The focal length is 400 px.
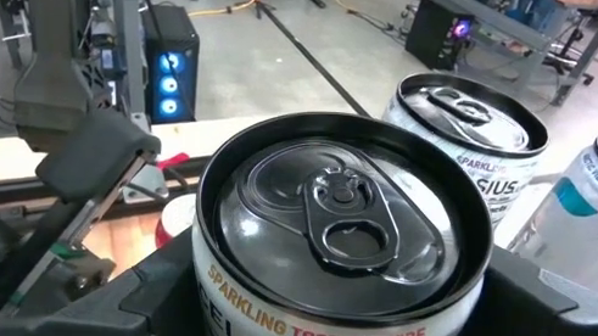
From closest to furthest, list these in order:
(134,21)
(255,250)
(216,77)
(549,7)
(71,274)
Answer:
(255,250) → (71,274) → (134,21) → (216,77) → (549,7)

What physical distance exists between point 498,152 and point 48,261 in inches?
6.56

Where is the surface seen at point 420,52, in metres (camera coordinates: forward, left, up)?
(3.256, -1.000, 0.945)

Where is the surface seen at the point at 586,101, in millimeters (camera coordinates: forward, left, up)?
(3110, -2264, 523)

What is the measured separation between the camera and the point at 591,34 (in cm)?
320.8

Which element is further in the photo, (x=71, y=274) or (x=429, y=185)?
(x=71, y=274)

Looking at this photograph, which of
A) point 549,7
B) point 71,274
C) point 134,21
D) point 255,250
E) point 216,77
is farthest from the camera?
point 549,7

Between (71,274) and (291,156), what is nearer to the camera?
(291,156)

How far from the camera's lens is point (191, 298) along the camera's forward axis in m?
0.079

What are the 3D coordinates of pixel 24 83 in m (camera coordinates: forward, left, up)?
(0.342, 0.241, 0.074)

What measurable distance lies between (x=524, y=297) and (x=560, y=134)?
3.060 m

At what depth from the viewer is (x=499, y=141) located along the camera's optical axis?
12.9cm

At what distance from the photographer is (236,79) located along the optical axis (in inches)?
97.23

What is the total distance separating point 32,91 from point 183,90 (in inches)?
60.47

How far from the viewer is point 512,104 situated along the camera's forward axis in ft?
0.493

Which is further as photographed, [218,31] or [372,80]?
[218,31]

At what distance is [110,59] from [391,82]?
185.4 cm

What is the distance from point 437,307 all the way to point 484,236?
21 millimetres

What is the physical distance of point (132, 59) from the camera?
1.398 meters

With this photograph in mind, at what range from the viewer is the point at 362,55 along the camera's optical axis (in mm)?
3152

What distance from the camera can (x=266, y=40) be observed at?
9.989 feet

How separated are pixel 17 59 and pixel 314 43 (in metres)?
2.004

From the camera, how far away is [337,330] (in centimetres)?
6.2
